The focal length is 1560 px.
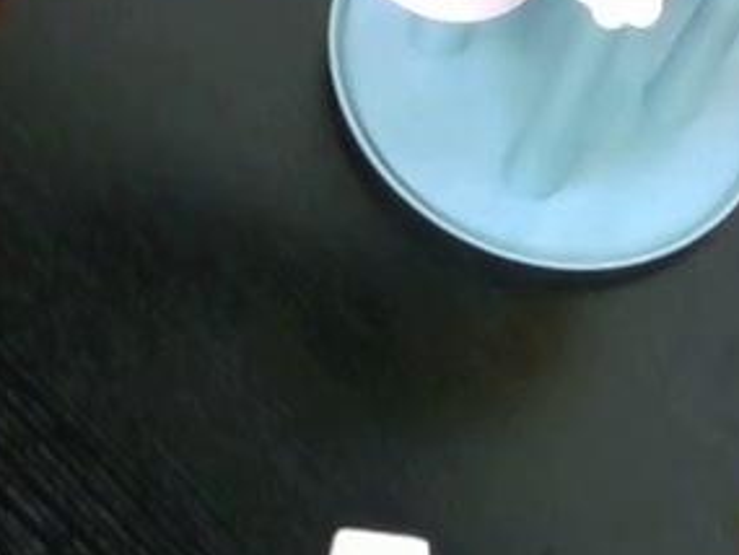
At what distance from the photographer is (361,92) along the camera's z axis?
0.643 meters

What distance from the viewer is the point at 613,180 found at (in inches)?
25.48

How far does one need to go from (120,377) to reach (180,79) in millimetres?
129

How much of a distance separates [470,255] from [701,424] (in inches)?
4.55

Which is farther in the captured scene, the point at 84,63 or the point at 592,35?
the point at 84,63

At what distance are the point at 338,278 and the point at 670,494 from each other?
0.512 feet

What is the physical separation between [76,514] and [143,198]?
0.421ft

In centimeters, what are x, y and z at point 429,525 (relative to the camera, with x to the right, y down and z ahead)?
(2.2, 9.4, 58.6)

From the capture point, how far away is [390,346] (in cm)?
61.3

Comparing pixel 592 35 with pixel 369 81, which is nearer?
pixel 592 35

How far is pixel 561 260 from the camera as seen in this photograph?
63.2 cm

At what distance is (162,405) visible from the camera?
590 millimetres

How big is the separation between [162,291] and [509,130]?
156mm

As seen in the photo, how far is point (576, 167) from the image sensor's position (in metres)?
0.636

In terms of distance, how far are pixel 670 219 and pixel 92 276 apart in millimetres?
234

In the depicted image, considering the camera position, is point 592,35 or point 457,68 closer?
point 592,35

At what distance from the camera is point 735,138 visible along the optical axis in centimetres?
66.8

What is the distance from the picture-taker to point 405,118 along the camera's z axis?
642mm

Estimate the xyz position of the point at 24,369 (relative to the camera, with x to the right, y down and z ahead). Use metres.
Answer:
(-0.126, 0.034, 0.589)

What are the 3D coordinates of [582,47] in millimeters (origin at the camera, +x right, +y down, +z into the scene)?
(73, -79, 541)

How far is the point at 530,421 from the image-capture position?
609mm
